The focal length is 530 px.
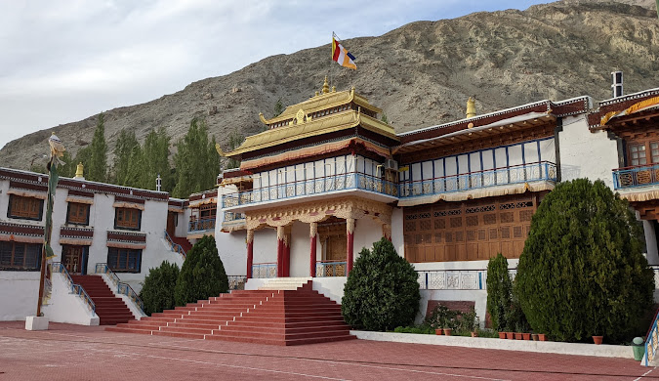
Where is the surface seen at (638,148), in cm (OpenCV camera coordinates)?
(1046, -143, 1794)

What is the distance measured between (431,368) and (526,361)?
258 centimetres

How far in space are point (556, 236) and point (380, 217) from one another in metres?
10.2

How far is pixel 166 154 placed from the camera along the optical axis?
53.3 metres

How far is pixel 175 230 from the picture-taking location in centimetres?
3525

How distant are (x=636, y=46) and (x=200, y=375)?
3498 inches

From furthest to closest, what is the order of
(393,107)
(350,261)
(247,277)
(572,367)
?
(393,107)
(247,277)
(350,261)
(572,367)

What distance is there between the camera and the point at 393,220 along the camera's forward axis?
23859 mm

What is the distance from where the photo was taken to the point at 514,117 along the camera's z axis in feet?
66.9

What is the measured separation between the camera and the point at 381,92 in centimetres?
7888

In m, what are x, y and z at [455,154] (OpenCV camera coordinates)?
(5.34, -1.51, 22.52)

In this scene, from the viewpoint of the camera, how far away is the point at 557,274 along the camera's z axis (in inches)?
532

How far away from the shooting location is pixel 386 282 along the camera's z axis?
1792 cm

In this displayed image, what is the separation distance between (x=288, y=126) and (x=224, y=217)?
8.02 m

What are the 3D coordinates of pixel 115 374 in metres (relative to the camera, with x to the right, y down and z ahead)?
(-3.93, 3.38, 9.76)

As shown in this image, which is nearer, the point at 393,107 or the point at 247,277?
the point at 247,277

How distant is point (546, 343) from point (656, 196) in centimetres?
654

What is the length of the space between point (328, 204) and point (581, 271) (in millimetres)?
11816

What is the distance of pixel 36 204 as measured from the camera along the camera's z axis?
1075 inches

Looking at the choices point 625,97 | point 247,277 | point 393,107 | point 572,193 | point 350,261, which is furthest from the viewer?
point 393,107

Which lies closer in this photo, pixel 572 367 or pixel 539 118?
pixel 572 367

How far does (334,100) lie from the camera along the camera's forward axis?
985 inches

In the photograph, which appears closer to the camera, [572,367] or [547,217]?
[572,367]
